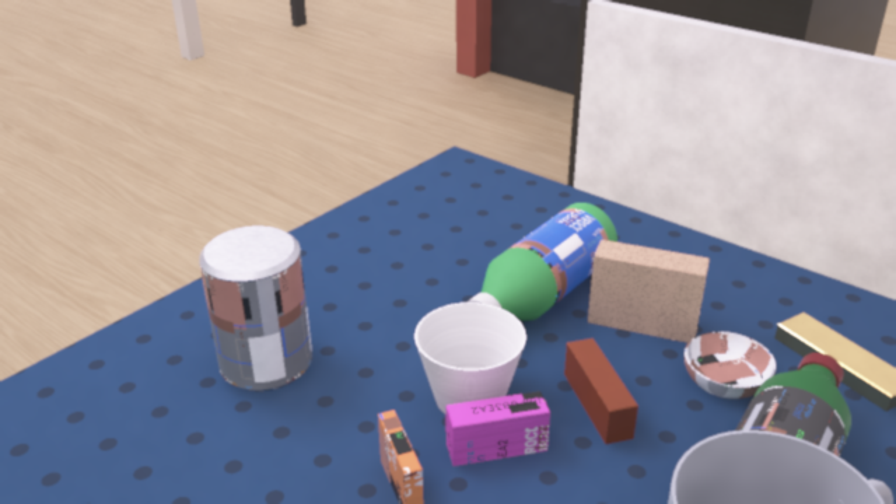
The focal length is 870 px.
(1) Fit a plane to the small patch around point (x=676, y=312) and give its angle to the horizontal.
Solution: About 90 deg
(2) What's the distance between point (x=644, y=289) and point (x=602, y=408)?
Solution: About 133 millimetres
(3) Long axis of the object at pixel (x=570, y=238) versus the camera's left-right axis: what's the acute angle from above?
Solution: About 51 deg
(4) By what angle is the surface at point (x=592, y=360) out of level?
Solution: About 0 deg
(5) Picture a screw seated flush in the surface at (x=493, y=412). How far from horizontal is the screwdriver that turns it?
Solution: About 89 deg
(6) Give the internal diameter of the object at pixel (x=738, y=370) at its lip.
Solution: About 66 millimetres
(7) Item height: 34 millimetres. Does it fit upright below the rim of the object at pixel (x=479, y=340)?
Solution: Yes
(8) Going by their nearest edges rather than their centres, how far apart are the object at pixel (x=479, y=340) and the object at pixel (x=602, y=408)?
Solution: About 45 millimetres
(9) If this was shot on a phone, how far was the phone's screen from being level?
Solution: About 58 deg
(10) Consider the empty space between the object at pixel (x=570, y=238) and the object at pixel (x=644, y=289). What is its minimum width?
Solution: About 13 millimetres
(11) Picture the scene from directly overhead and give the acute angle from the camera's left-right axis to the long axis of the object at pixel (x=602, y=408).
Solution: About 75 deg
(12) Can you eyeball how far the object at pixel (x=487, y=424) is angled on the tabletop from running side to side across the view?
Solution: About 12 deg
